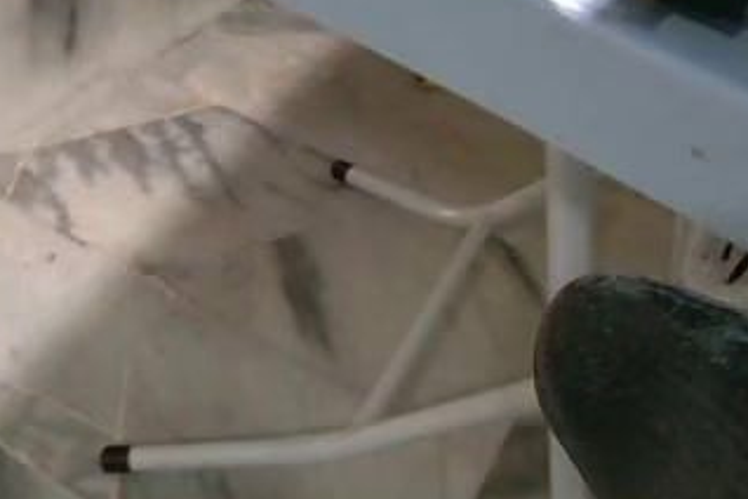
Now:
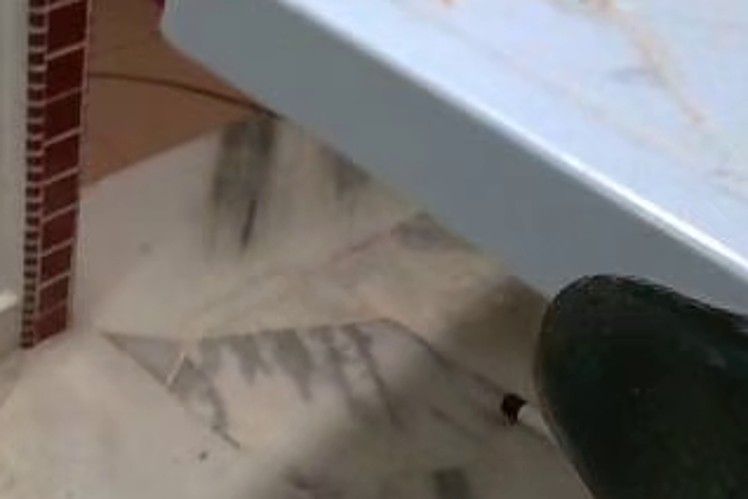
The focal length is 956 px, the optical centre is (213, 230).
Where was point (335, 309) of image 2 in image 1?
[165, 103]
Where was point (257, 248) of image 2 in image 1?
[82, 53]
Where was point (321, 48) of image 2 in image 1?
out of view
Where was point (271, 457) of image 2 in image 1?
[118, 250]
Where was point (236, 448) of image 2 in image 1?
[83, 246]
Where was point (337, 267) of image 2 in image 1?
[164, 61]
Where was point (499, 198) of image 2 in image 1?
out of view
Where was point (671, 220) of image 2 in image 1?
out of view
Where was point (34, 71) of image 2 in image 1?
out of view
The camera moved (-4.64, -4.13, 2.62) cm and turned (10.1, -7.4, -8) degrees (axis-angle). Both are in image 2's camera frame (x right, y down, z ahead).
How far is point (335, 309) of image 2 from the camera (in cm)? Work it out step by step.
Match in image 1: (165, 103)
Lens distortion: small
Corrected for the turn = (165, 103) rotated by (-10.1, 7.4, 8) degrees = (295, 275)
Shift in x = 295 − 335 = -40 px
Pixels from centre = 295 − 213 = 82 px
Depth = (focal length × move right − pixels from centre × move ahead) / shift = (956 × (-4.64) − 82 × 2.62) / (-40) = (-4435.84 − 214.84) / (-40) = -4650.68 / (-40) = 116.3 cm
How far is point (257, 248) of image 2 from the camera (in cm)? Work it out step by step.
Match in image 1: (82, 53)
Lens distortion: small
Corrected for the turn = (82, 53) rotated by (-10.1, 7.4, 8) degrees = (221, 216)
Shift in x = 221 − 257 = -36 px
Pixels from centre = 221 − 213 = 8 px
Depth = (focal length × move right − pixels from centre × move ahead) / shift = (956 × (-4.64) − 8 × 2.62) / (-36) = (-4435.84 − 20.96) / (-36) = -4456.8 / (-36) = 123.8 cm
